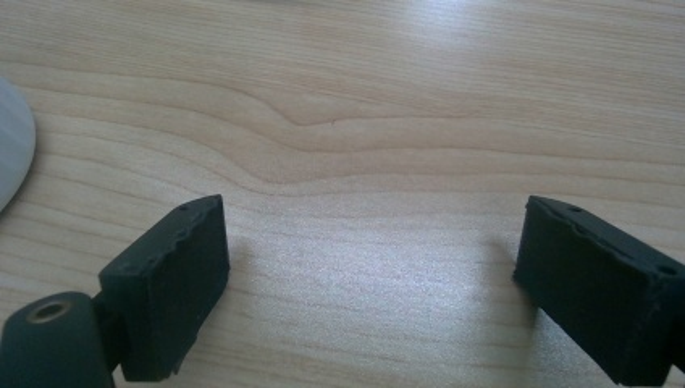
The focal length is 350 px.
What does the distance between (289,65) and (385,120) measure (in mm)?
46

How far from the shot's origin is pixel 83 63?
142 millimetres

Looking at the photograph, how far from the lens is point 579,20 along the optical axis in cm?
15.3

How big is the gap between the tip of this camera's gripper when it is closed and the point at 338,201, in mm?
11

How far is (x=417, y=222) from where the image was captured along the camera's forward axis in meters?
0.109

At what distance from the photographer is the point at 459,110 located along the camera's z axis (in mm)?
130

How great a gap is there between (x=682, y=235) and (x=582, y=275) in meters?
0.069

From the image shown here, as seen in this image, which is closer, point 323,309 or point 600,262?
point 600,262

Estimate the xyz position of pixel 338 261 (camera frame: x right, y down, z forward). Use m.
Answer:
(-0.001, 0.020, 0.104)

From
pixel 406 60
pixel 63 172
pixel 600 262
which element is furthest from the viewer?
pixel 406 60

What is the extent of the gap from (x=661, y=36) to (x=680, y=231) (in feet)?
0.305

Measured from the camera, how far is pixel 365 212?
11.1cm

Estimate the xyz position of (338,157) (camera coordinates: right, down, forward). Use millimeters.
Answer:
(-1, -12, 121)

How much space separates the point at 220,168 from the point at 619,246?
0.355 ft

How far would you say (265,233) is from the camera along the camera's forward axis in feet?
0.353

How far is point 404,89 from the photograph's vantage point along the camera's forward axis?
0.442ft

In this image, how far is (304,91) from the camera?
13.4 centimetres

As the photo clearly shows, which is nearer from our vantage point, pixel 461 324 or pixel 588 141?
pixel 461 324

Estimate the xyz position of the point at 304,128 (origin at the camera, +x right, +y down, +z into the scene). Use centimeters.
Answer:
(-1.3, -2.3, 12.6)

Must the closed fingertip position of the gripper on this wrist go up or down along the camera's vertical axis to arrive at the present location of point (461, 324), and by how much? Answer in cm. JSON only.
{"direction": "down", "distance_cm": 2.9}

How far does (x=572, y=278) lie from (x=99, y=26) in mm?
195

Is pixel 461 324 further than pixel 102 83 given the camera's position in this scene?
No

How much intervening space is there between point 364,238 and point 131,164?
0.272ft

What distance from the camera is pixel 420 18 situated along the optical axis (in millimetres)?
153

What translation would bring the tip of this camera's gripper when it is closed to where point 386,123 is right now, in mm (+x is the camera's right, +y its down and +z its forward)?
(7, -32, 15)

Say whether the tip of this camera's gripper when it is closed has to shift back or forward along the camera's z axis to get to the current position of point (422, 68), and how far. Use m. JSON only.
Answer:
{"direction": "forward", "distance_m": 0.027}

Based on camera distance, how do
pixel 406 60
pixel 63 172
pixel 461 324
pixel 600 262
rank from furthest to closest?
1. pixel 406 60
2. pixel 63 172
3. pixel 461 324
4. pixel 600 262
